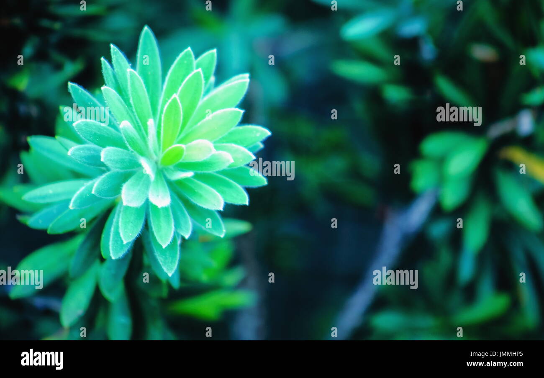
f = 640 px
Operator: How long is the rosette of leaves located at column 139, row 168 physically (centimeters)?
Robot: 9.9
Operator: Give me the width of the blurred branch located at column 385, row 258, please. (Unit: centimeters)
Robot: 1.0
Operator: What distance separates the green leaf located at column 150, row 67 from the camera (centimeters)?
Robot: 20.9
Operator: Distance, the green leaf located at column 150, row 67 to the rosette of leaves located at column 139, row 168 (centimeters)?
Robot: 3.4
